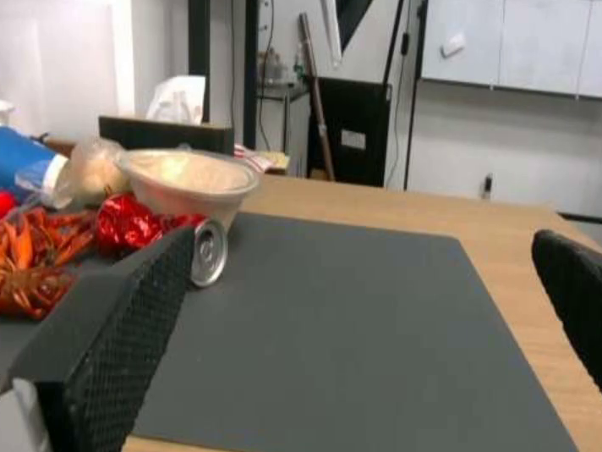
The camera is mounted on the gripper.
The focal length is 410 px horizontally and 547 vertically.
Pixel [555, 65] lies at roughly two hundred thirty-four centimetres from the camera.
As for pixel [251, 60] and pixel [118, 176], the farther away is pixel [251, 60].
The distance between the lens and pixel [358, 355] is thirty-four centimetres.
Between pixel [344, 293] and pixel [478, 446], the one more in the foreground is pixel [478, 446].
